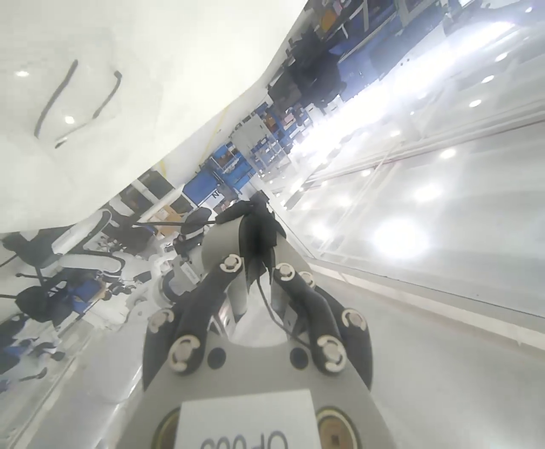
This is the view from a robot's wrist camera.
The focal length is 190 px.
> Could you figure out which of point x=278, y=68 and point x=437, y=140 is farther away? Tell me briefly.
Point x=437, y=140 is further.
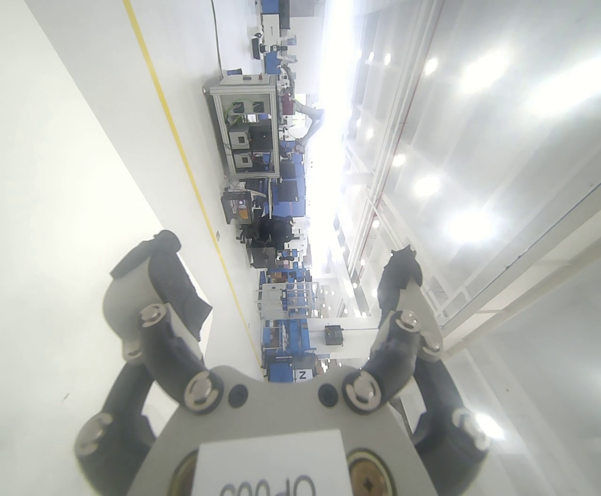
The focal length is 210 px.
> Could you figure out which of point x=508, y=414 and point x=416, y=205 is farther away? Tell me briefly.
Point x=416, y=205 is further.
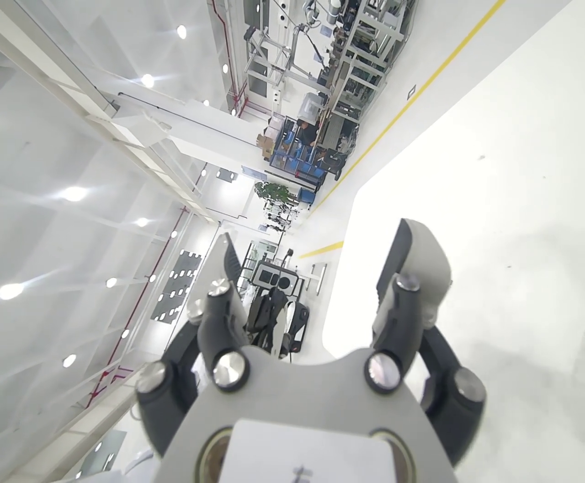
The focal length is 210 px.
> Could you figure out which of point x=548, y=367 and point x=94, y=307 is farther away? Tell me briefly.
Point x=94, y=307 is further.
